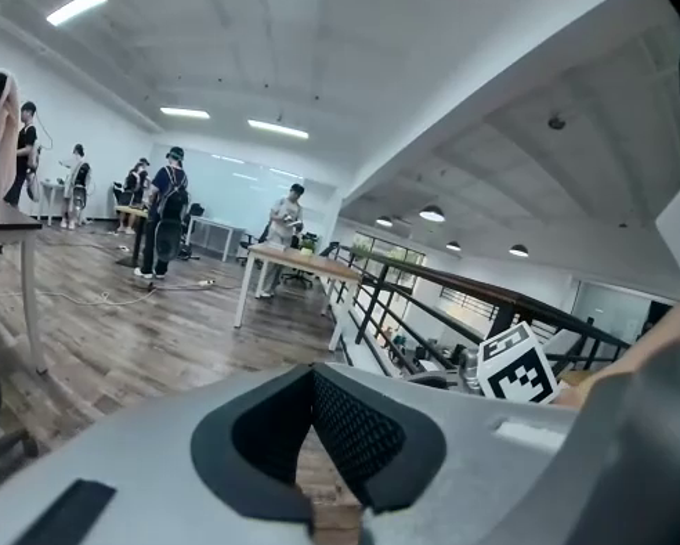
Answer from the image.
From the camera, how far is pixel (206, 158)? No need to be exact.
4.2 metres.

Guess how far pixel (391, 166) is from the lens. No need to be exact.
2.5 metres.

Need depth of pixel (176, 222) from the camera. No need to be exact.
1.9 metres.

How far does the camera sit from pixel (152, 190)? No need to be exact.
1.7 metres.

